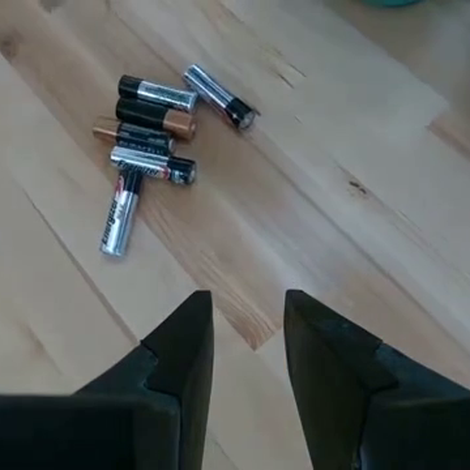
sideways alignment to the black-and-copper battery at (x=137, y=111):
51 mm left
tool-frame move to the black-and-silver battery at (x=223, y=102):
1 mm left, then 44 mm up, then 160 mm forward
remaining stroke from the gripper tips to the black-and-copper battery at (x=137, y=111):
164 mm
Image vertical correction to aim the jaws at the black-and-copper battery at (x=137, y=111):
Up
